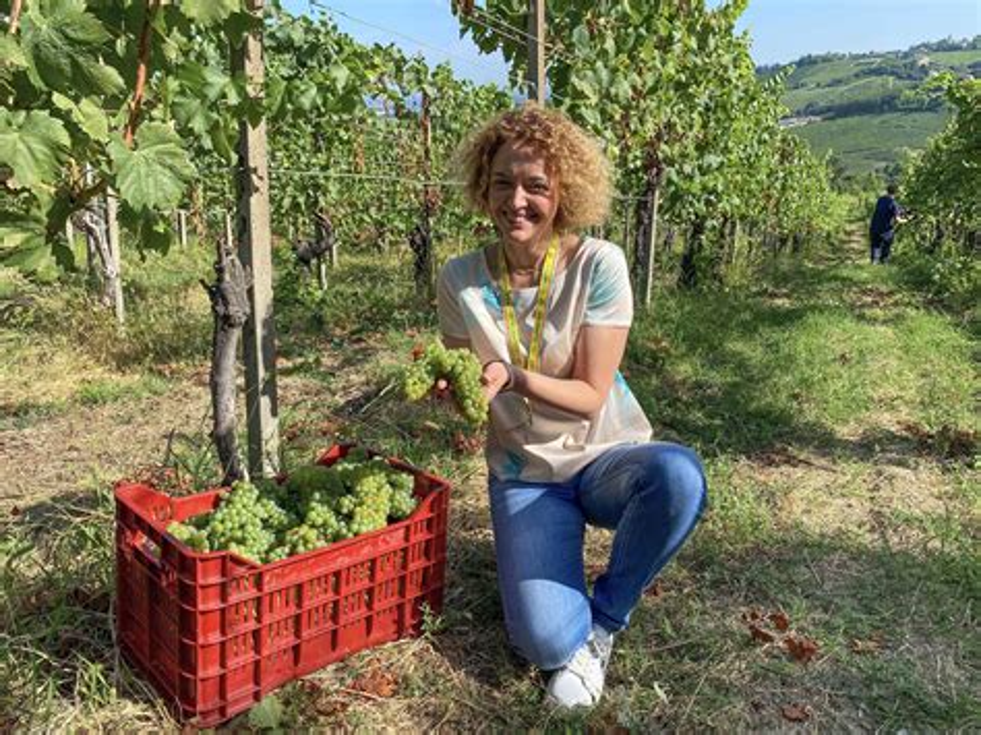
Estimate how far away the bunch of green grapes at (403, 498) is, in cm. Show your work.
Edge pixels: (401, 471), (400, 520)
Physical size ≈ 14.5 cm
Apparent size = √((401 − 400)² + (520 − 471)²) = 49 px
Focal length ≈ 840 px
Depth = focal length × physical size ÷ apparent size = 840 × 14.5 ÷ 49 = 248.6 cm
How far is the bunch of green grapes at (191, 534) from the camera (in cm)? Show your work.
Edge pixels: (167, 527), (209, 544)
Physical size ≈ 12.1 cm
Apparent size = √((209 − 167)² + (544 − 527)²) = 45 px
Depth = focal length × physical size ÷ apparent size = 840 × 12.1 ÷ 45 = 225.9 cm
